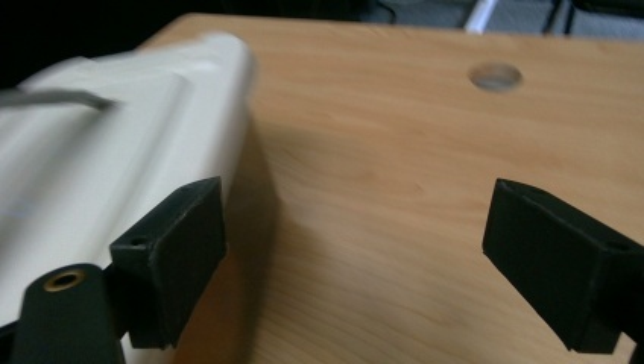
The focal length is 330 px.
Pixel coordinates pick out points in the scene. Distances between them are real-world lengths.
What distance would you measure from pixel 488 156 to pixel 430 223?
0.275 ft

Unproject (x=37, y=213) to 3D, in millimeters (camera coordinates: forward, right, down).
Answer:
(164, -142, 15)

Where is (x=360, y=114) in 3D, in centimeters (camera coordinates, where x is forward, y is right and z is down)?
(34.3, 4.2, -7.1)

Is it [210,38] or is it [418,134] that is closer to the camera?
[210,38]

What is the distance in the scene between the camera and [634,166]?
24.6 centimetres

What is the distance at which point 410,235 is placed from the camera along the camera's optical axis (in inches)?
9.71

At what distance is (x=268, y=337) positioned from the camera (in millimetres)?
221

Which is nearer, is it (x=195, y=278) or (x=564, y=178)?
(x=195, y=278)

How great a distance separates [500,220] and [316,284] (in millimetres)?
168

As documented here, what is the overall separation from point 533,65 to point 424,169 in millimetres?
179

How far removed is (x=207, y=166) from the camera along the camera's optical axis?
0.152 metres

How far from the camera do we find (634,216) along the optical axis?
22.3 cm

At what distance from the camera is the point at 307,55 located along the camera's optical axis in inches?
17.21

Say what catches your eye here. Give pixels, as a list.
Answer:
- box wall (114, 143)

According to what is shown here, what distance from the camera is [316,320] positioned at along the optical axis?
0.221m

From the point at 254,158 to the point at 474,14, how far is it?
1.548 meters

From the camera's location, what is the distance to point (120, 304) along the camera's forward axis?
0.215 ft

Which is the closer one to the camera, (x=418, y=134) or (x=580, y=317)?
(x=580, y=317)
